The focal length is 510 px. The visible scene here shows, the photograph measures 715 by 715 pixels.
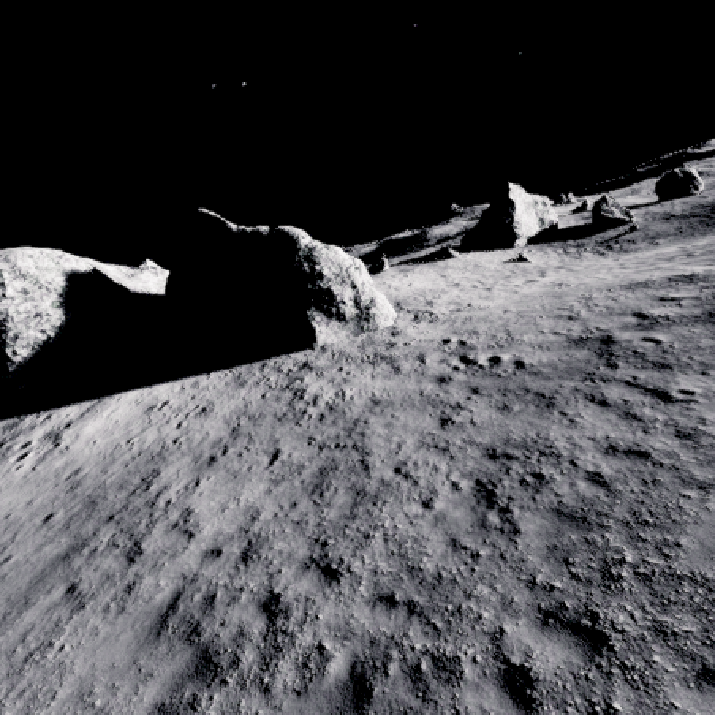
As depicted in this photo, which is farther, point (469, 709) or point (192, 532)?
point (192, 532)

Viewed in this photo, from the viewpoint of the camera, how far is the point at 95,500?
1405cm

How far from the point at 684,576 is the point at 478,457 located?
15.6ft

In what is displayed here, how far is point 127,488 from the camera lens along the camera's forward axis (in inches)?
563

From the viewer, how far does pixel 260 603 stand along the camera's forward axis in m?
8.48

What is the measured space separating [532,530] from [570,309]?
14.3m

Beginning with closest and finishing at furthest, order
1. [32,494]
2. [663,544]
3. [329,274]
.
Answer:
[663,544] → [32,494] → [329,274]

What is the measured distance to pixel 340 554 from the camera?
907 centimetres

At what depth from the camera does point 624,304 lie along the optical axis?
1852 cm

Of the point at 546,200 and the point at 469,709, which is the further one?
the point at 546,200

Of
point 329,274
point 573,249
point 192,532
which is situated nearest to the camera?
point 192,532

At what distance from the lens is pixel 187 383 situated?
22.2m

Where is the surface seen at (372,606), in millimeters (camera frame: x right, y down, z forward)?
(248, 3642, 7669)

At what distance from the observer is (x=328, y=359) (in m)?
21.4

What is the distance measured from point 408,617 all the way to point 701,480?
5045 mm

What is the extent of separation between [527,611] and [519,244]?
5583cm

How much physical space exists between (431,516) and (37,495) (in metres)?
12.1

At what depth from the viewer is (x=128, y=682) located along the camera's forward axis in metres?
7.74

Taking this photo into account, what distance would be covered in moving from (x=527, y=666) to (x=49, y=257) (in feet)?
82.1

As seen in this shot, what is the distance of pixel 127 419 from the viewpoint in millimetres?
19595

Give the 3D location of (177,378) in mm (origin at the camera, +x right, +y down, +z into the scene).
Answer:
(-7891, 882, 23036)

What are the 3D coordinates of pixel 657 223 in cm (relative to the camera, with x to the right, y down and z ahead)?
(3252, -1451, 5229)

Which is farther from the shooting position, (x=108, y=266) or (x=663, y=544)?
(x=108, y=266)
